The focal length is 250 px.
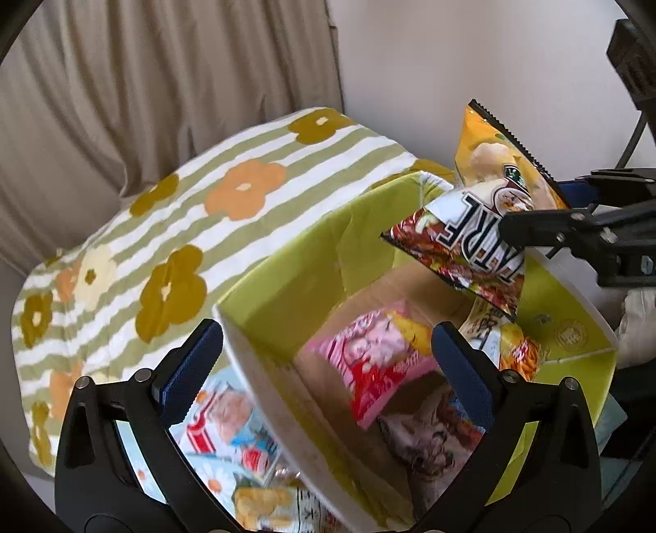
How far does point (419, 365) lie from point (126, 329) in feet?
2.41

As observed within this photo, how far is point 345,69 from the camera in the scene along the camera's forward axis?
0.98 m

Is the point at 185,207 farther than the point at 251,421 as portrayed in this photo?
Yes

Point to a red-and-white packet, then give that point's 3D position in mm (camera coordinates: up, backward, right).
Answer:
[463,246], at (3, -127, 76)

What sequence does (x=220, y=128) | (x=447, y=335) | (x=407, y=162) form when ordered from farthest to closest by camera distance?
1. (x=220, y=128)
2. (x=407, y=162)
3. (x=447, y=335)

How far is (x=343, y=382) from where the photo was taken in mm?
241

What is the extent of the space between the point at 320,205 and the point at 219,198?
1.145 ft

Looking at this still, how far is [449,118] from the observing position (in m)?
0.69

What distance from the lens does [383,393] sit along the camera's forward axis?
180 millimetres

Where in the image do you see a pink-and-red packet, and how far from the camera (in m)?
(377, 361), 0.197 m

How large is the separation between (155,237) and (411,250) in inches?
34.09

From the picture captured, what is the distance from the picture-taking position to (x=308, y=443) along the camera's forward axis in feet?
0.47

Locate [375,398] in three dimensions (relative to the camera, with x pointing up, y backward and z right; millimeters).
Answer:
(-120, -179, 38)

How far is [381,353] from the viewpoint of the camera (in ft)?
0.66

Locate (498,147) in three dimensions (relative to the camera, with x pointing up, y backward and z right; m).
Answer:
(0.059, -0.110, 0.096)

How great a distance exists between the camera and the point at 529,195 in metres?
0.10

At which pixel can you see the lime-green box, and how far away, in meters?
[287,279], 0.220 meters

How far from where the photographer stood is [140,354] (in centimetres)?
46.8

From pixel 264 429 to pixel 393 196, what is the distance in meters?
0.27

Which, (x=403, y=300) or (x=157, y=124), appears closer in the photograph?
(x=403, y=300)
